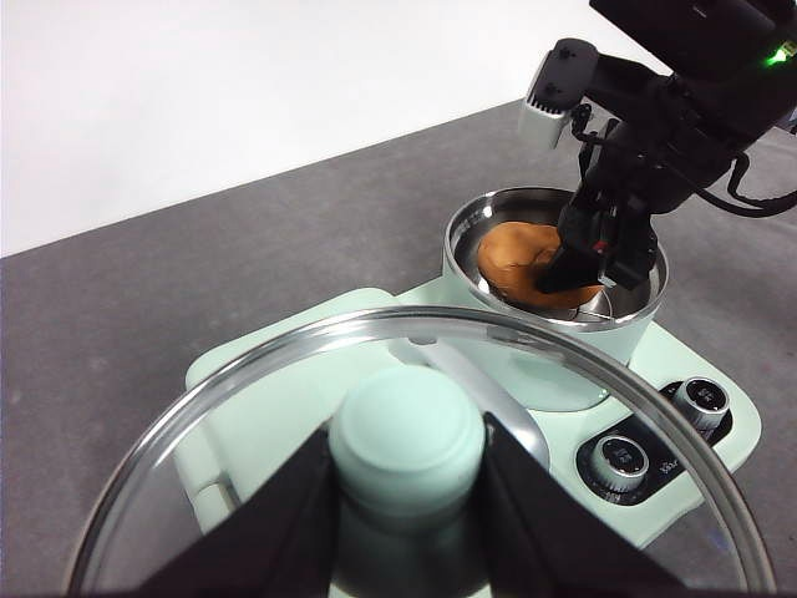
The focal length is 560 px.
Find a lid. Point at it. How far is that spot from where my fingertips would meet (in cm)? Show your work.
Where the fingertips would meet: at (412, 435), depth ≈ 12.3 cm
Lid: at (228, 442), depth ≈ 34.6 cm
Forward = object depth - fingertip depth = 34.6 - 12.3 = 22.3 cm
Right of the fingertips ≈ -11.0 cm
Down from the fingertips ≈ 5.8 cm
Total distance = √(forward² + right² + down²) = √(22.3² + (-11.0)² + 5.8²) = 25.5 cm
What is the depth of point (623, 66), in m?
0.32
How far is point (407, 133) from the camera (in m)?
0.81
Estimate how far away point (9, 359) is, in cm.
49.3
